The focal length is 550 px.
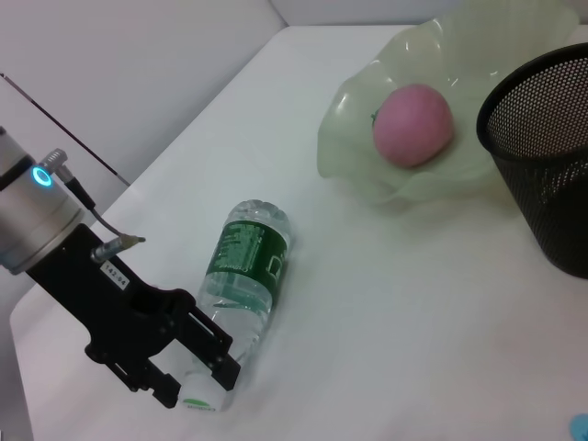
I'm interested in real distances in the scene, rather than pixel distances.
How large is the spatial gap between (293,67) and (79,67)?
0.993 ft

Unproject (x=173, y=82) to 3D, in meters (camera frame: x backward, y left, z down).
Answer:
(-0.854, 0.193, -0.213)

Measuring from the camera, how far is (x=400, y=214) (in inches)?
17.69

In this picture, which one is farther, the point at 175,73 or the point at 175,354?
the point at 175,73

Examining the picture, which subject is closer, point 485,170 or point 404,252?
point 485,170

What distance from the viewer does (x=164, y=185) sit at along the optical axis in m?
0.761

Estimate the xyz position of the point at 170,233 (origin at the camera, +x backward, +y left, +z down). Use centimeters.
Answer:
(-66.1, 15.4, 1.4)

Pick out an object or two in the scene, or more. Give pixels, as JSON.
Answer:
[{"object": "clear bottle", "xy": [248, 271]}]

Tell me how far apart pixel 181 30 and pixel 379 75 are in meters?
0.421

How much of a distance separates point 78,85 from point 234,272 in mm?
507

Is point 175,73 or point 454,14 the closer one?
point 454,14

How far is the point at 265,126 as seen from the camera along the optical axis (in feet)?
2.289

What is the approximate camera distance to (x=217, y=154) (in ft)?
2.380

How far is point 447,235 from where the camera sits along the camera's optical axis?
15.95 inches

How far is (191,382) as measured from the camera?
1.301 feet

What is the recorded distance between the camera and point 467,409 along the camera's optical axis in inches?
12.41

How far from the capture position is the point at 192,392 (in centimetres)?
39.3

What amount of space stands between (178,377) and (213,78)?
53.5cm
